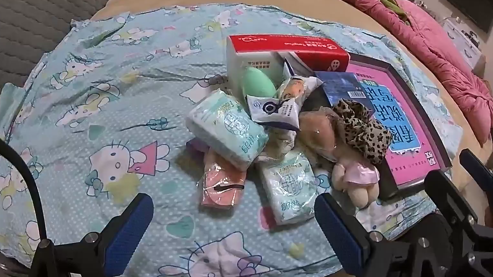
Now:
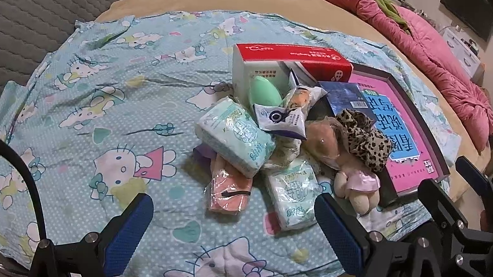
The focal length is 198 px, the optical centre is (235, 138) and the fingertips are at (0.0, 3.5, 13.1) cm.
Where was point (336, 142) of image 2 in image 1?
[333, 133]
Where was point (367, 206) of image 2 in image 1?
[366, 200]
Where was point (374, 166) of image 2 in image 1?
[372, 158]
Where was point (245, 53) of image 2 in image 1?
[237, 44]
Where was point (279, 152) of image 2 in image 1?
[273, 144]
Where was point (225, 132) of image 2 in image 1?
[215, 125]
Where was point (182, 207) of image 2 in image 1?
[175, 202]
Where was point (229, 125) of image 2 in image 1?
[220, 117]
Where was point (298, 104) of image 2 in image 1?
[292, 95]
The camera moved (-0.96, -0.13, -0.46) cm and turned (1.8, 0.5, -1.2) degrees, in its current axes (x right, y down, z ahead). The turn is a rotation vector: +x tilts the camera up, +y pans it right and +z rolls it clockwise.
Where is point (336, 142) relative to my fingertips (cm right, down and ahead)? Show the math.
Same point in image 1: (333, 133)
Lens distortion: small
Corrected for the turn = (333, 133) rotated by (-1.8, -0.5, 1.2) degrees = (331, 141)
Parallax in x = 331 - 336 = -5 px, too small to triangulate
Estimated depth ≈ 20.5 cm
Right of the camera ≈ 11.6 cm
Down from the camera ≈ 0.4 cm
Offset = (right, down, depth) - fingertips = (11.6, 0.4, 20.5) - (0.0, 3.5, 13.1) = (11.6, -3.1, 7.4) cm
Would closing now pinch that exact spot? no
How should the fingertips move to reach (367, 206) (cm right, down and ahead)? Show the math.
Same point in image 1: (366, 200)
Lens distortion: too large to triangulate
Estimated depth ≈ 18.6 cm
Right of the camera ≈ 15.8 cm
Down from the camera ≈ 8.1 cm
Offset = (right, down, depth) - fingertips = (15.8, 8.1, 18.6) - (0.0, 3.5, 13.1) = (15.8, 4.6, 5.5) cm
Would closing now pinch that exact spot? no
